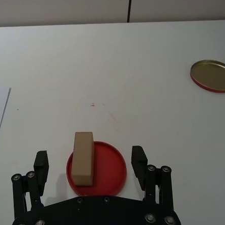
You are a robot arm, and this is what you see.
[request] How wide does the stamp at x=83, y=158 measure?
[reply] Approx. 0.8 inches
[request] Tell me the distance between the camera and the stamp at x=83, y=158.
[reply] Approx. 7.4 inches
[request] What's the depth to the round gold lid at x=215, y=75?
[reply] Approx. 11.1 inches
